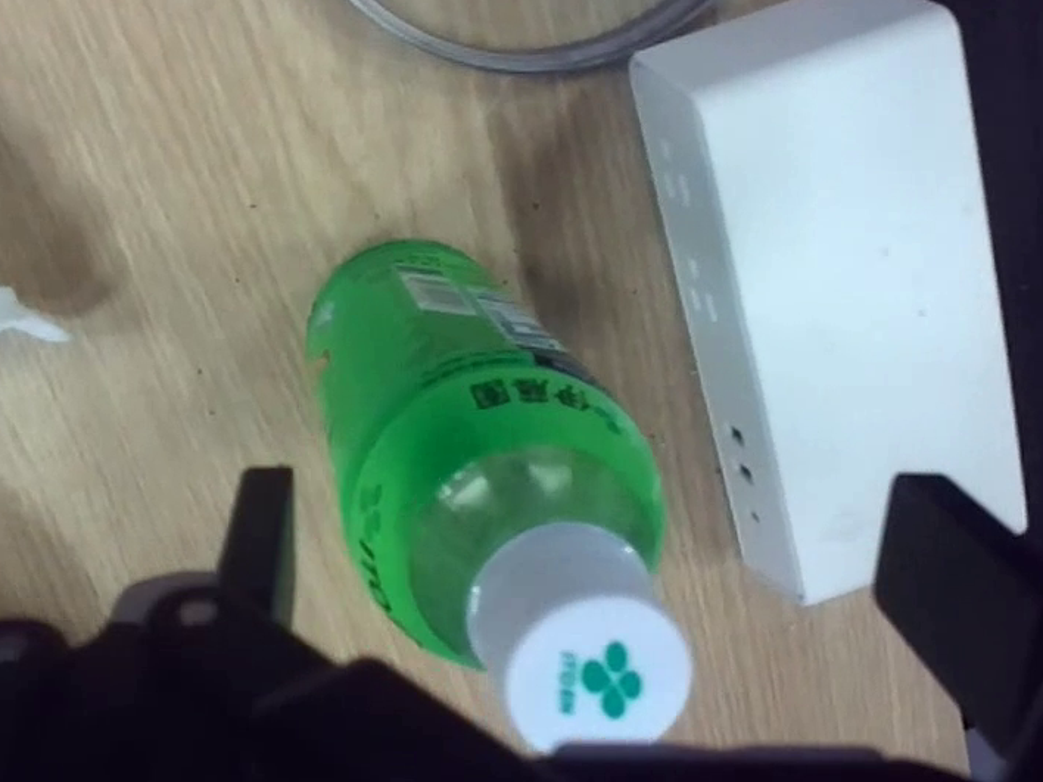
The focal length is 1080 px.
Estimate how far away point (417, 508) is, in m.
0.204
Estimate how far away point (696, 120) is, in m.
0.304
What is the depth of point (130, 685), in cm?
11.1
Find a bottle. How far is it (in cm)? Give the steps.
Location: (494, 460)
Edges: (345, 528), (653, 461)
Size in the image = √((653 − 345)² + (528 − 461)²) = 315 px
True size ≈ 6.3 cm
Distance = focal length × true size / size in the image = 1080 × 6.3 / 315 = 21.6 cm
